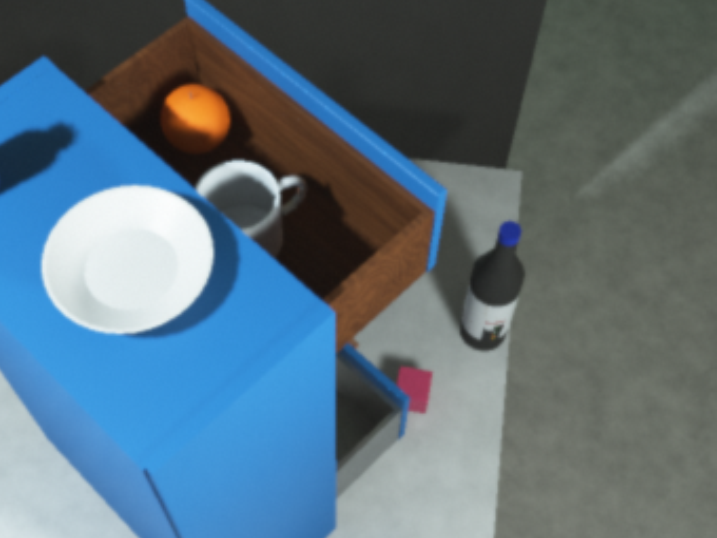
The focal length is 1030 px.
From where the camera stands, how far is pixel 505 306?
1.537m

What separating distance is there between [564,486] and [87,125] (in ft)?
5.866

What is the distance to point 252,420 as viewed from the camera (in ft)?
3.078

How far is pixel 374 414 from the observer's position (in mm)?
1544

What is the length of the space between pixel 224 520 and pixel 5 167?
42.3 centimetres

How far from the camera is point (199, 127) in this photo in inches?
45.37

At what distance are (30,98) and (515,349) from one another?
183.6 centimetres

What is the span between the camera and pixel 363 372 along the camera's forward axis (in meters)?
1.480

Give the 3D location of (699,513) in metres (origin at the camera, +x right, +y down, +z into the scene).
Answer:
(0.808, 0.582, 2.466)

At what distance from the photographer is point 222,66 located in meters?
1.159

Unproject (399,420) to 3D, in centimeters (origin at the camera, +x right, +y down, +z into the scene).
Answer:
(6.0, 22.1, 149.4)

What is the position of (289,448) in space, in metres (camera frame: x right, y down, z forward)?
(-0.072, 0.190, 1.081)

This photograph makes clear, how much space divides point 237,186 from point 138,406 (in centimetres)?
34.1

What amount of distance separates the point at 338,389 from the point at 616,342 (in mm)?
1299

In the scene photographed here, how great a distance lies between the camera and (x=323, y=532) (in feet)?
4.814

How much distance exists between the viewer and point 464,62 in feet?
6.816

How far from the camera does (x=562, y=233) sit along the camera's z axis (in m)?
2.856
